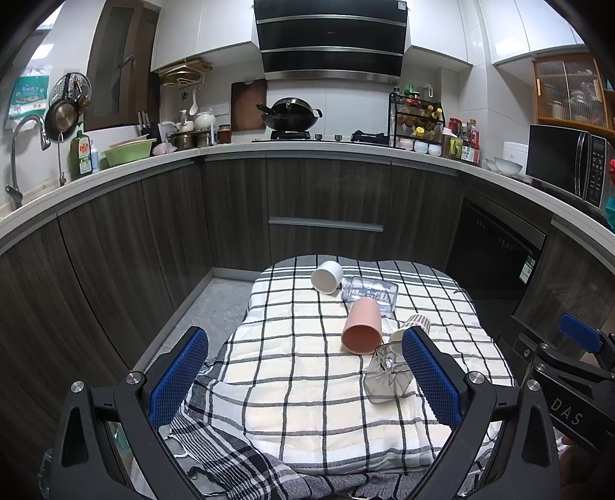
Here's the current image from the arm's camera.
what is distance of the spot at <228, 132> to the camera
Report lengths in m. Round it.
The spot at <228, 132> sits about 1.42 m away.
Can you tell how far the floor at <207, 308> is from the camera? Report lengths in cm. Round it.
124 cm.
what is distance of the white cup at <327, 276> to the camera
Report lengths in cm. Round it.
I'd estimate 56 cm.
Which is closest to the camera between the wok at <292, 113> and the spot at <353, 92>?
Pretty sure it's the wok at <292, 113>.
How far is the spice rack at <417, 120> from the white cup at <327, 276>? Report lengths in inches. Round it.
About 52 in.
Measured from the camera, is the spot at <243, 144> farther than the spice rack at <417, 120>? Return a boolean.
false
